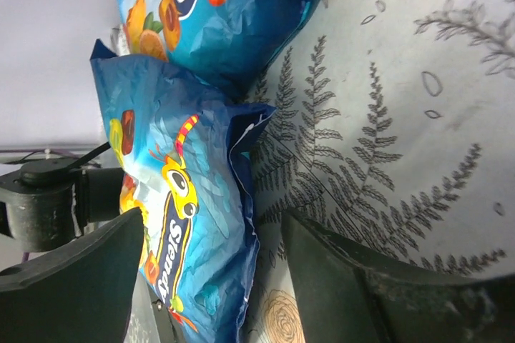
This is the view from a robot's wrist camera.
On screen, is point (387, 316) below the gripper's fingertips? yes
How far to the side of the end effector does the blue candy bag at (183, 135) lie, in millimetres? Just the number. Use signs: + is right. -14
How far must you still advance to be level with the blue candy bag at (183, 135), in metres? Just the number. 0.024
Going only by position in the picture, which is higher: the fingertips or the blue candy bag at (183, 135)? the blue candy bag at (183, 135)
